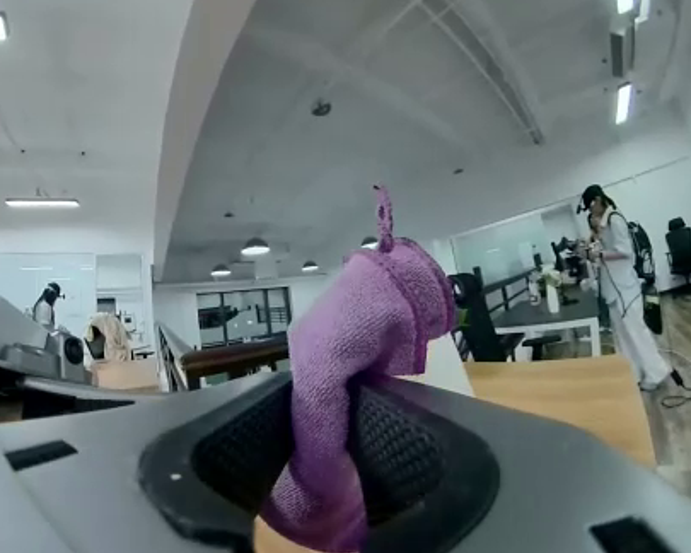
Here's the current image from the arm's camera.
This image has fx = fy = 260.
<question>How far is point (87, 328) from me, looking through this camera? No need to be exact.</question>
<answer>197 centimetres.</answer>
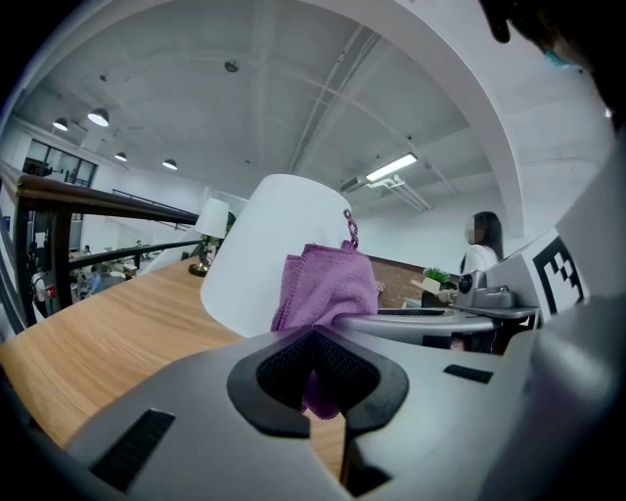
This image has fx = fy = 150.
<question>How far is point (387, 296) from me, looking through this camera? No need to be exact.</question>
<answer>359 centimetres.</answer>
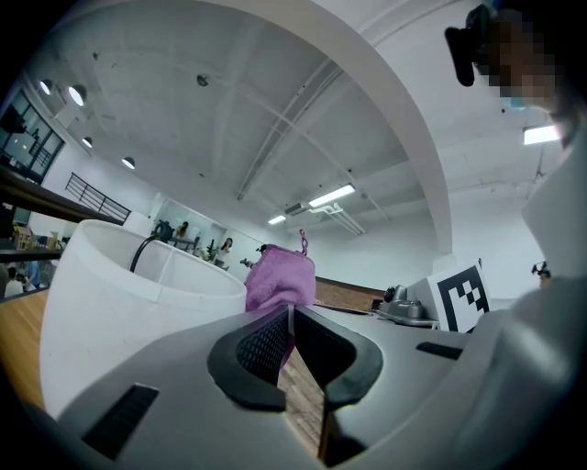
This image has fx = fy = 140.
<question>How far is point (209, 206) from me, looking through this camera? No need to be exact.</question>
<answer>527 centimetres.</answer>
